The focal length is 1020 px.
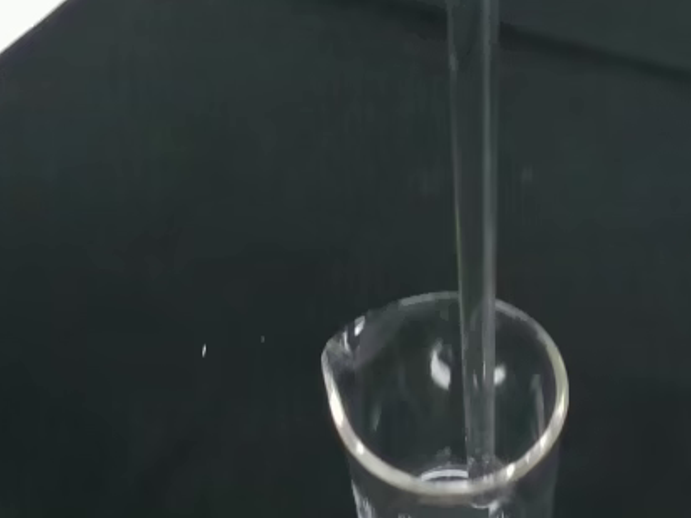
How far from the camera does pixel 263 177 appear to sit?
495 millimetres

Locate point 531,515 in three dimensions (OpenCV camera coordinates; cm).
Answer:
(5.4, 7.6, 29.7)

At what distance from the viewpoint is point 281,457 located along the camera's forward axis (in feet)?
1.278

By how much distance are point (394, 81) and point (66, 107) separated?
6.72 inches

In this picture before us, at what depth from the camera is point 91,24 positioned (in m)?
0.593

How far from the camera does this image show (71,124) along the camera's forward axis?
536 millimetres

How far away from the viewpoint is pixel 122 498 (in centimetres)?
38.5

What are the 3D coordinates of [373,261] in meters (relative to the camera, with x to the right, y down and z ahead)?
(0.013, 0.001, 0.451)

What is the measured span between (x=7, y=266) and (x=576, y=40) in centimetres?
30.8

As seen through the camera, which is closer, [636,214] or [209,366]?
[209,366]

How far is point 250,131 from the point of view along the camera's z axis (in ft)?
1.703

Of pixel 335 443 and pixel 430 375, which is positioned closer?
pixel 430 375

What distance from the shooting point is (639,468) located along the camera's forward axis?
1.214 ft

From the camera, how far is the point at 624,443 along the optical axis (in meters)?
0.378

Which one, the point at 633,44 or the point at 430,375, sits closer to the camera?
the point at 430,375

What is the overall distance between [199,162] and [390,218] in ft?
0.338

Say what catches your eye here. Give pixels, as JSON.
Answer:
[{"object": "beaker", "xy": [445, 485]}, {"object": "rod", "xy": [472, 201]}]

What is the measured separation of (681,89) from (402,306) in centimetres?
27.1
